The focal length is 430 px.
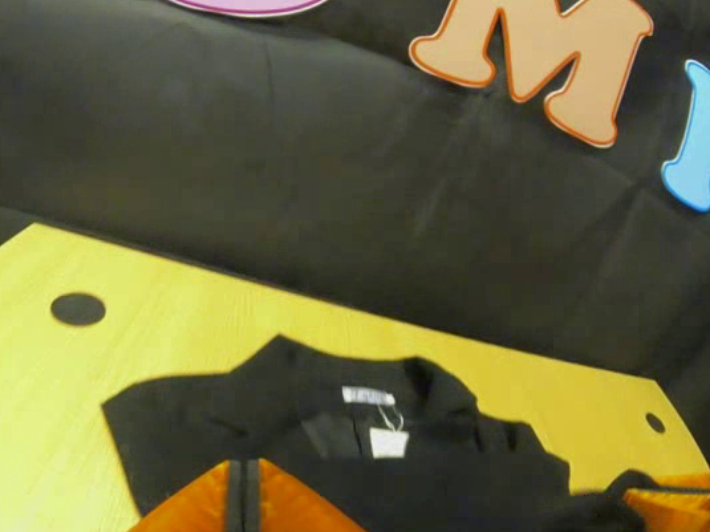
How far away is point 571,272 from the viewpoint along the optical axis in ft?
2.097

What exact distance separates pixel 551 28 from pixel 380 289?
1.587 ft

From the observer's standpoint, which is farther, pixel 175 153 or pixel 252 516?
pixel 175 153

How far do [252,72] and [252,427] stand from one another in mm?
398

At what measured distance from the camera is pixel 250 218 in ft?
1.716

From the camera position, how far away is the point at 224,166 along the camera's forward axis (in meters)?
0.473

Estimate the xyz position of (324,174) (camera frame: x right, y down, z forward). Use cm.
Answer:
(-3.4, -12.8, 50.7)

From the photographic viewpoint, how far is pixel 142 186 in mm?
461

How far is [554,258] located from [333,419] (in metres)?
0.473

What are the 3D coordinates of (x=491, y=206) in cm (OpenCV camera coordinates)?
(19.5, -9.4, 56.8)

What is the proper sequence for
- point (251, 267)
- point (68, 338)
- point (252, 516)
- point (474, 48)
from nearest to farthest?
point (252, 516) → point (68, 338) → point (474, 48) → point (251, 267)

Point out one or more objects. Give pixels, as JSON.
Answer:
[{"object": "black buttoned garment", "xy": [469, 486]}]

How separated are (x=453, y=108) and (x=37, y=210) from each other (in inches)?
22.04

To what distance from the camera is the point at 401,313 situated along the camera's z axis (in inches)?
25.25

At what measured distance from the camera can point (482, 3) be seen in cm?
38.6

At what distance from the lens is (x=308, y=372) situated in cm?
36.9

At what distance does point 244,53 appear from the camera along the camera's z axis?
38.8 centimetres

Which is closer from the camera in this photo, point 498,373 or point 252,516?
point 252,516
